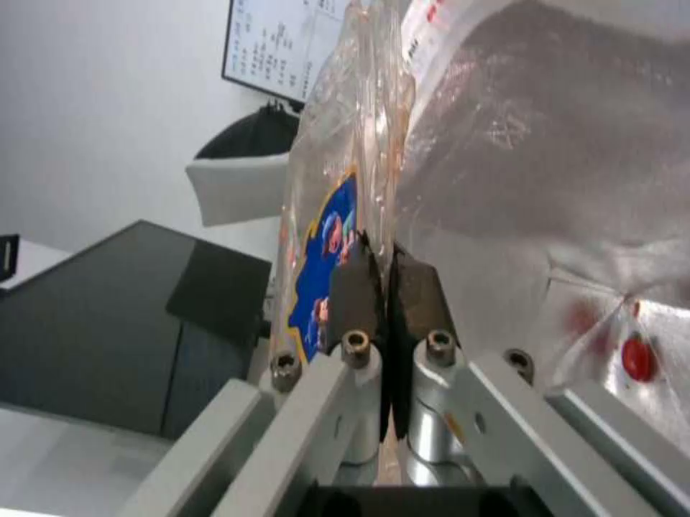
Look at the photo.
Could you estimate how far the surface at (140, 154) is from the camera in m?
Answer:
2.32 metres
Estimate the true distance between the surface at (65, 217) and the surface at (72, 336). Use m.
Answer:
2.09 metres
What is the distance between the camera and the surface at (302, 329) in m?
Answer:
0.16 metres
Which is closest to the camera between the surface at (77, 350) and the surface at (65, 217)?
Answer:
the surface at (77, 350)
Is the surface at (72, 336) or is the surface at (174, 98) the farther one from the camera?
Answer:
the surface at (174, 98)
Distance of the surface at (234, 99) from the lens in m?
Answer:
2.30 metres
